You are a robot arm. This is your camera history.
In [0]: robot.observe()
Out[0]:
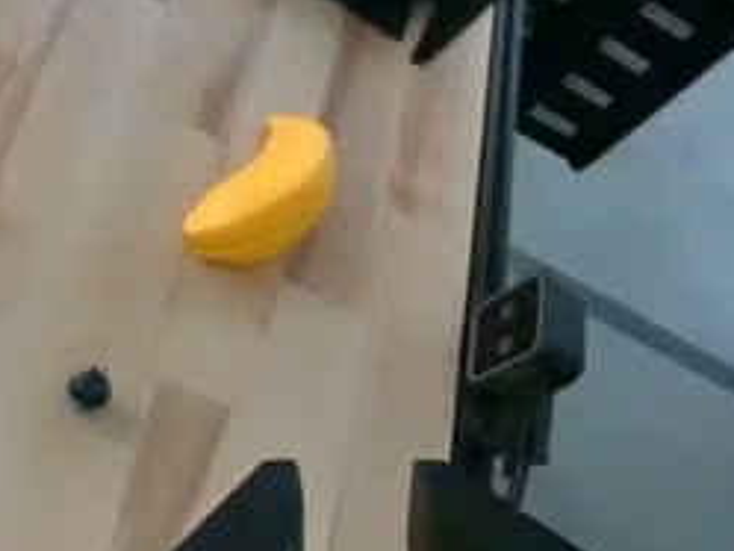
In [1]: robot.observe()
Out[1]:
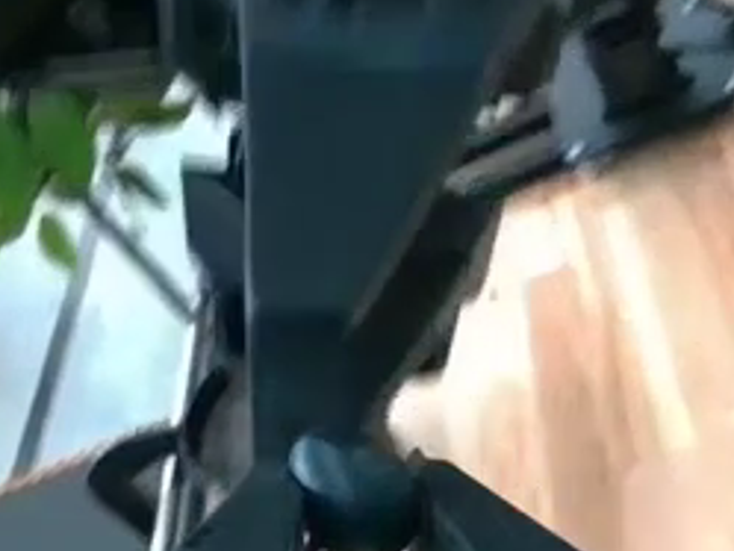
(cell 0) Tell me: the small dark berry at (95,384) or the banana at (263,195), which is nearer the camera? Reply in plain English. Looking at the small dark berry at (95,384) and the banana at (263,195), the camera sits closer to the small dark berry.
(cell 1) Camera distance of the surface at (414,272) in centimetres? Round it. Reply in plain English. Seen from the camera, the surface at (414,272) lies at a depth of 15 cm.
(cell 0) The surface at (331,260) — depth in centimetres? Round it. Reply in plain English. The surface at (331,260) appears at a camera distance of 44 cm.
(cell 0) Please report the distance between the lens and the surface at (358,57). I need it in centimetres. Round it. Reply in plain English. By my estimate, the surface at (358,57) is 52 cm from the camera.
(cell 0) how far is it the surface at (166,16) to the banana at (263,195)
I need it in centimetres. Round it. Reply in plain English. The estimated distance from the banana at (263,195) to the surface at (166,16) is 12 cm.
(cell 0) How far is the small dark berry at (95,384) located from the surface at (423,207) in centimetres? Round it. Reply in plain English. The distance from the small dark berry at (95,384) to the surface at (423,207) is 21 cm.
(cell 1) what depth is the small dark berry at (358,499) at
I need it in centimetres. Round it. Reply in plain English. From where the picture was taken, the small dark berry at (358,499) is about 10 cm away.
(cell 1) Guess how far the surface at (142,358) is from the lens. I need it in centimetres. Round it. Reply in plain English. The depth of the surface at (142,358) is 253 cm.
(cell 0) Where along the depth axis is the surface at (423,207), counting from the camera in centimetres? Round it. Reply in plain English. The camera sees the surface at (423,207) at a depth of 49 cm.
